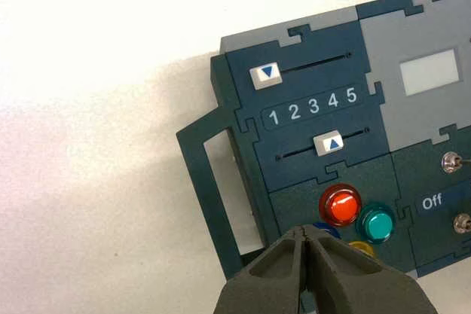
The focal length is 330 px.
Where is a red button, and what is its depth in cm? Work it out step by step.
Location: (341, 205)
Endpoints: (339, 183), (339, 227)
Span in the image = 227 − 183 = 44 px
True span ≈ 3.2 cm
Distance = focal length × true span / span in the image = 330 × 3.2 / 44 = 24.0 cm
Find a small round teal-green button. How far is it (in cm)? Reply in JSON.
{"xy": [377, 223], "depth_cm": 24.3}
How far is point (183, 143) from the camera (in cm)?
21.5
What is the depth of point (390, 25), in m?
0.24
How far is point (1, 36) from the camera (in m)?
0.25
